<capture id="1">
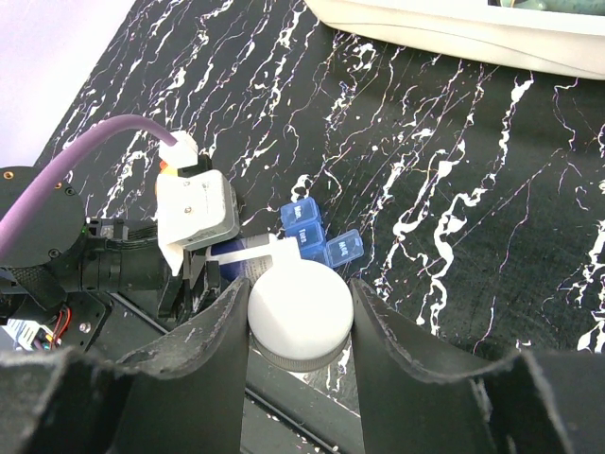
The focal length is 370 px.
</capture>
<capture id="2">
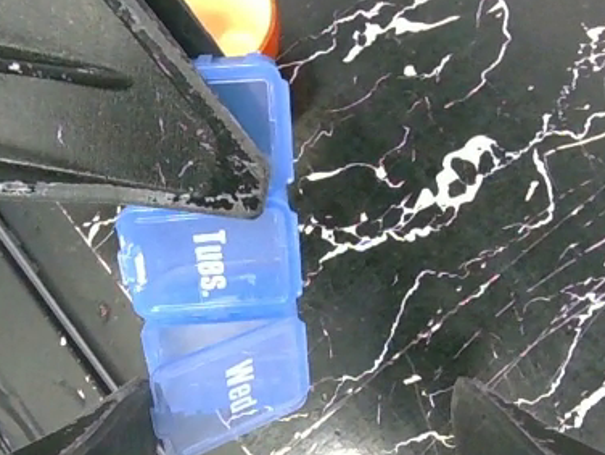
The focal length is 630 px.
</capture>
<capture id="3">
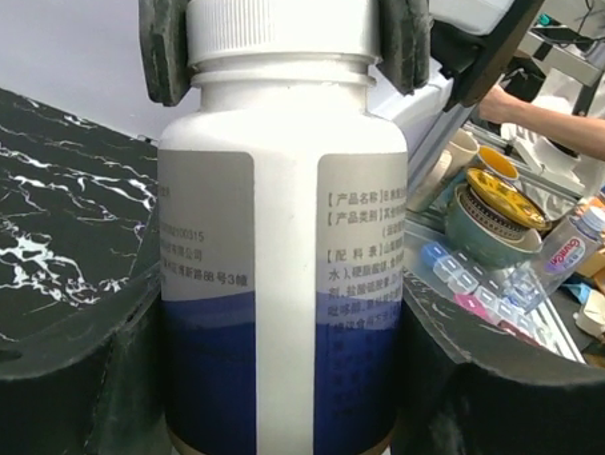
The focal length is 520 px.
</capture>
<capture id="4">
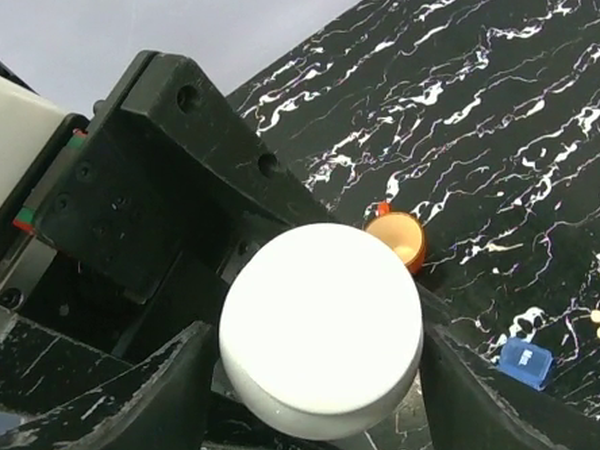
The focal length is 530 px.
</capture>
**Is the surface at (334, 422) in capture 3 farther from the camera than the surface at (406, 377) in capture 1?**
yes

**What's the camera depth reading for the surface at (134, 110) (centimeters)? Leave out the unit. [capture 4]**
13.9

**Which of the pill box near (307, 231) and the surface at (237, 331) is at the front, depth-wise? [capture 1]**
surface at (237, 331)

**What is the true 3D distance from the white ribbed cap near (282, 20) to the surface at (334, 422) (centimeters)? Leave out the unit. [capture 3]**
7.1

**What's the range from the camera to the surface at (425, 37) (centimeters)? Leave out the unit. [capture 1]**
39.8

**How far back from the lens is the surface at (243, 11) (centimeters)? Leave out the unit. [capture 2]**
30.9

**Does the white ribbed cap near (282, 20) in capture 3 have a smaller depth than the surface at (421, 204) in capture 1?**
yes

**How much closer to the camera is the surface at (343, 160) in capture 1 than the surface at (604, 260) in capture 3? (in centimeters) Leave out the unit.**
233.3

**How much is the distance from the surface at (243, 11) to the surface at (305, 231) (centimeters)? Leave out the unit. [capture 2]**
11.1

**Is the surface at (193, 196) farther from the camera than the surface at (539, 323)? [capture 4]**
no

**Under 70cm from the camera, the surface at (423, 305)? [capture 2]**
yes

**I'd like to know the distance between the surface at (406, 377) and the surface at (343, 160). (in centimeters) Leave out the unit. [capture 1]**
36.9

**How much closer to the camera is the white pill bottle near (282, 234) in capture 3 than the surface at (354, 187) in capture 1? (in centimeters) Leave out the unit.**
32.2

